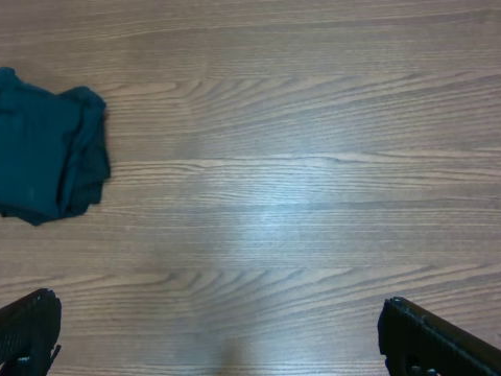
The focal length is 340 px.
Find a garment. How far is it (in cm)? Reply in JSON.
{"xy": [23, 167], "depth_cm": 42.4}
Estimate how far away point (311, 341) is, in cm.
45.3
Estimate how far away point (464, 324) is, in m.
0.451
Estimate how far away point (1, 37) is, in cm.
54.0
